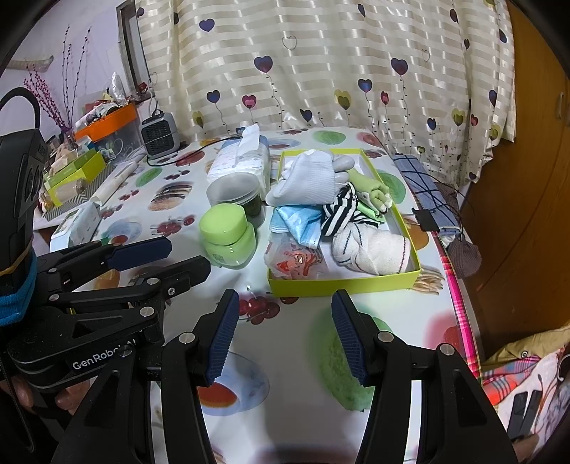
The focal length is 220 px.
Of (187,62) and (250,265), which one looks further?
(187,62)

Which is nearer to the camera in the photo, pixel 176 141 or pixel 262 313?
pixel 262 313

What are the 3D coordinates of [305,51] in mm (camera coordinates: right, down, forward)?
(67, -575, 485)

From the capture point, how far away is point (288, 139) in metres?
0.513

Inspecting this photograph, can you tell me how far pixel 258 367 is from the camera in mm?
171

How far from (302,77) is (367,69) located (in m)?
0.209

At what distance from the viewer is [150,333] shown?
0.075 meters

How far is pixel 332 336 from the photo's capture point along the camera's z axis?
7.26 inches

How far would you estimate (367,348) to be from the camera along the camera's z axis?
70 mm

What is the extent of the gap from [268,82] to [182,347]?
2.539 feet

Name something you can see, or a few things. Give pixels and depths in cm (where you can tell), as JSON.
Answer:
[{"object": "red-printed packet", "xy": [296, 258], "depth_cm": 20.4}, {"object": "clear tub", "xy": [237, 191]}, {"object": "lime-green tray", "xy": [342, 286]}, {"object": "striped sock", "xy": [340, 210], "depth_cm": 20.9}, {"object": "green toy", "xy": [371, 189], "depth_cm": 22.5}, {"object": "grey sock", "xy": [310, 178], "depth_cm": 19.2}]

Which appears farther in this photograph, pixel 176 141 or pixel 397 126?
pixel 397 126

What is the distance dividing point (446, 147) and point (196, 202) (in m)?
0.903

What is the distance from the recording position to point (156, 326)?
0.076 meters

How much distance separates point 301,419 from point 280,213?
0.191 meters

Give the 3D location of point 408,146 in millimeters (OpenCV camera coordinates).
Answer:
(480, -356, 688)

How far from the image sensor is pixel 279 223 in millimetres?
229

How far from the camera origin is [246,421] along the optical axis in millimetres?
134
